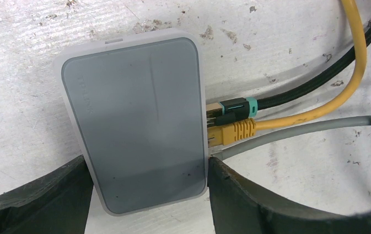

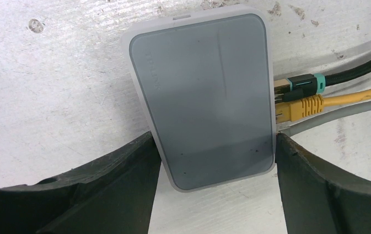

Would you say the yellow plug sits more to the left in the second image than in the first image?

No

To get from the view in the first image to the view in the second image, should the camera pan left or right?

Left

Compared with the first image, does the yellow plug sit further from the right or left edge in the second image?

Left

